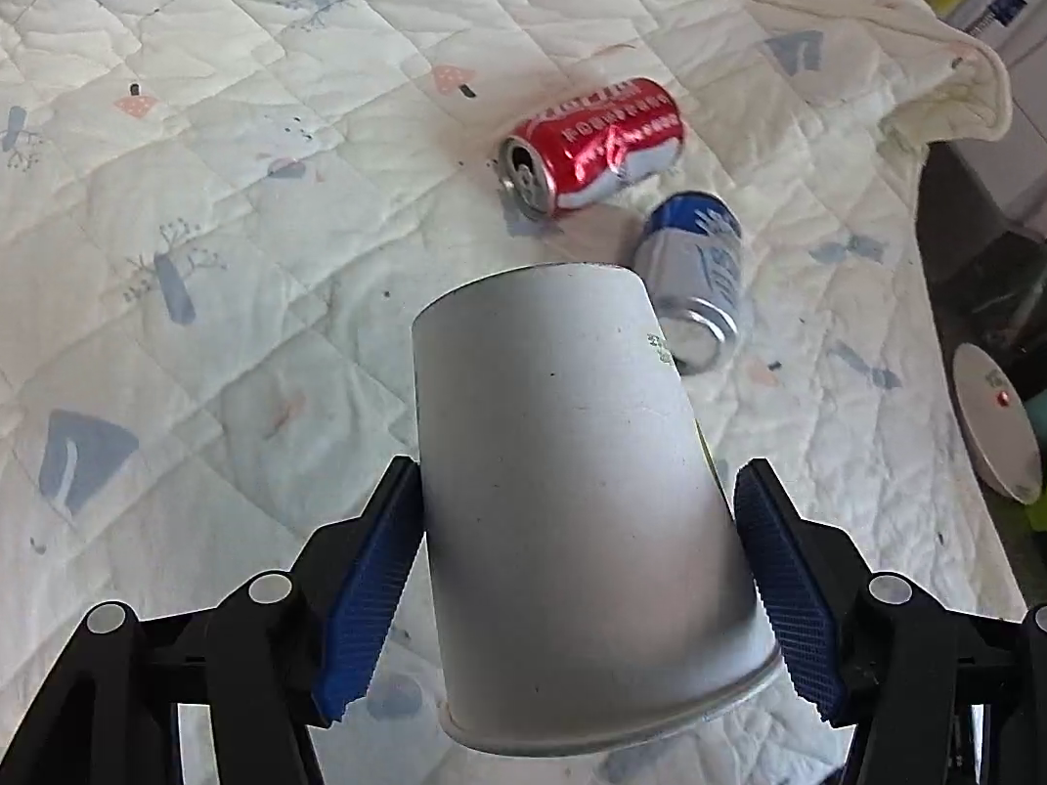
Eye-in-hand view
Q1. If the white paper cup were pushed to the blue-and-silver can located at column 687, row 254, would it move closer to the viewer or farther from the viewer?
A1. Farther

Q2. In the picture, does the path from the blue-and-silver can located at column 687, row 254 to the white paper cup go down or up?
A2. Down

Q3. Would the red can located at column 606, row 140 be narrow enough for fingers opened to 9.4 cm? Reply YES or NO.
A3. YES

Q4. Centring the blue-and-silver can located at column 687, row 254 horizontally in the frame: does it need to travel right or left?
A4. Left

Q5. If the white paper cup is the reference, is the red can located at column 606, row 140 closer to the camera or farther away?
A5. Farther

